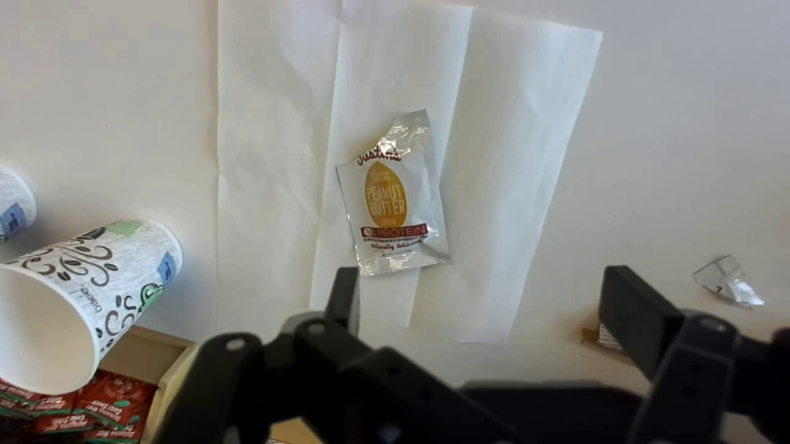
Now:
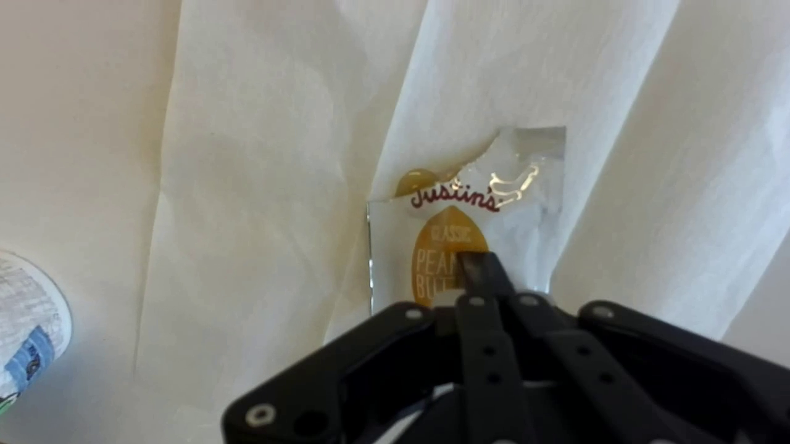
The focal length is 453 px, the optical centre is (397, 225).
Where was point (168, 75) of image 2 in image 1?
[216, 112]
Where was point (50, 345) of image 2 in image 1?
[174, 263]
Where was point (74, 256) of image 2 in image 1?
[179, 215]
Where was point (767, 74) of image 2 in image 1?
[521, 70]
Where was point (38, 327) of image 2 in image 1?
[167, 252]
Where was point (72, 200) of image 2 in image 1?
[175, 184]
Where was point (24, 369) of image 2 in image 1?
[165, 273]
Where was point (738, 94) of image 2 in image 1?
[508, 83]
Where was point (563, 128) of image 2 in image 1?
[424, 110]
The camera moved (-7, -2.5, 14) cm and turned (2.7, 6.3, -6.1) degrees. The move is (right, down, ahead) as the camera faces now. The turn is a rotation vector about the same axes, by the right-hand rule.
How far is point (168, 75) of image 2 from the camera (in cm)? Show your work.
In image 1: (216, 112)
Lens distortion: small
Without the rotation = (216, 112) rotated by (-2.7, -6.3, 6.1) degrees = (171, 107)
Shift in y = 107 − 75 = 32 px
Pixels from centre = 107 − 225 = -118 px
Depth = (focal length × move down − pixels from centre × move ahead) ÷ shift = (453 × (-2.5) − (-118) × 14) ÷ 32 = (-1132.5 − (-1652)) ÷ 32 = 519.5 ÷ 32 = 16.2 cm
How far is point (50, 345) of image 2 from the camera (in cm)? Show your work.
In image 1: (174, 263)
Lens distortion: small
Without the rotation = (174, 263) rotated by (-2.7, -6.3, 6.1) degrees = (103, 259)
Shift in y = 259 − 345 = -86 px
Pixels from centre = 259 − 225 = 34 px
Depth = (focal length × move down − pixels from centre × move ahead) ÷ shift = (453 × (-2.5) − 34 × 14) ÷ (-86) = (-1132.5 − 476) ÷ (-86) = -1608.5 ÷ (-86) = 18.7 cm
